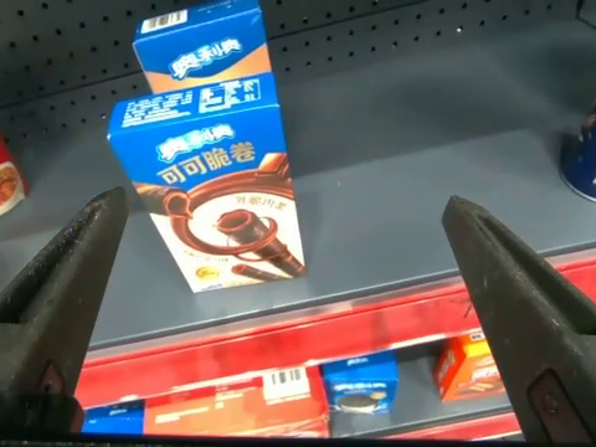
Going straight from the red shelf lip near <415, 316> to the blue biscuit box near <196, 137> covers 19.8 centimeters.
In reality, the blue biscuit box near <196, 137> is 8.3 centimeters wide.
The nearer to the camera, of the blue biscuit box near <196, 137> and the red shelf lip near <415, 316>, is the blue biscuit box.
